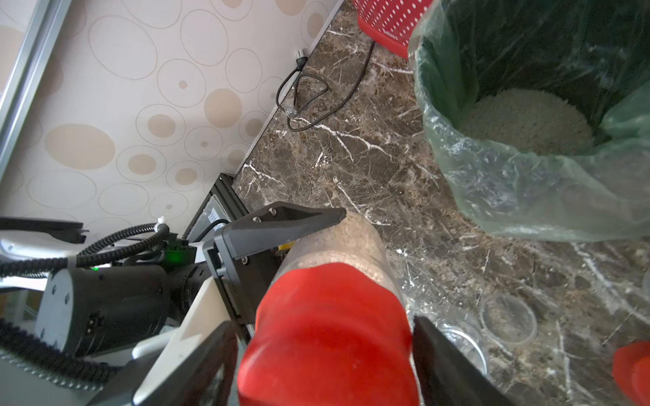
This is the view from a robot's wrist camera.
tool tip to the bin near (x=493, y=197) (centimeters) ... 16.0
